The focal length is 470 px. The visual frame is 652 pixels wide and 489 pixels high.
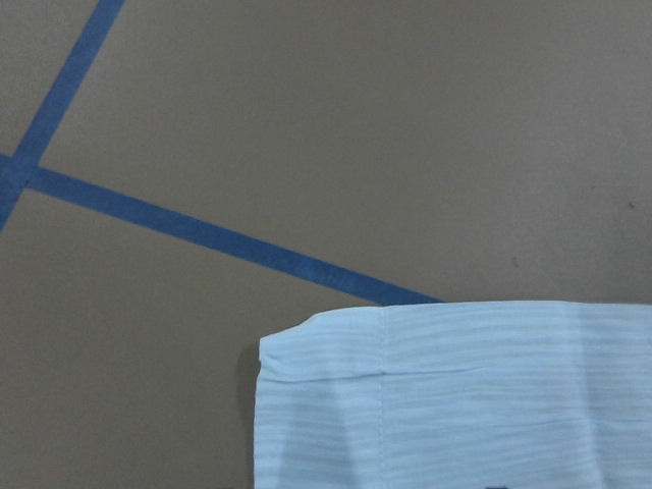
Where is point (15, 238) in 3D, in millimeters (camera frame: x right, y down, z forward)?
(-117, -3, 177)

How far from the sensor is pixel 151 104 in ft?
0.655

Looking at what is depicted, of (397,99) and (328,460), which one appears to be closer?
(328,460)

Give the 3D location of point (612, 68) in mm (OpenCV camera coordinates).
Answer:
(148, -92, 243)

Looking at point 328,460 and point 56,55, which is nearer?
point 328,460

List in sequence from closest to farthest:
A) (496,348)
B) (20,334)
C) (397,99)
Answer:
(20,334)
(496,348)
(397,99)

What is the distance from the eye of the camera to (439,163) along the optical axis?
213 mm

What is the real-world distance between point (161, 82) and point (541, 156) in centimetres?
17.5

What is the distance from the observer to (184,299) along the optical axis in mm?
181

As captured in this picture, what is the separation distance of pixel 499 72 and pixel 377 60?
61 millimetres

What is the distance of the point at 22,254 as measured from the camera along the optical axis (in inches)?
6.94

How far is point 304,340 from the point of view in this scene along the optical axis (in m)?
0.177

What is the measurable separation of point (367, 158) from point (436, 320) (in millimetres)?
76

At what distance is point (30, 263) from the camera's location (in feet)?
0.577

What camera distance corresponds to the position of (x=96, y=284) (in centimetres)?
17.7

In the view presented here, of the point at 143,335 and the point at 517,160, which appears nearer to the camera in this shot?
the point at 143,335

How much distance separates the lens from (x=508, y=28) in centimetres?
24.0

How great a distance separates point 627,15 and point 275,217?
0.224 meters

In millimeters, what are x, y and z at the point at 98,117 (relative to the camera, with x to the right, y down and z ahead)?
(-94, -53, 195)

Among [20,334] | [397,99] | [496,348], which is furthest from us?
[397,99]

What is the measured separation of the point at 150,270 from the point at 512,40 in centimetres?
20.5

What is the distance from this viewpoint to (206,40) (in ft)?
0.695
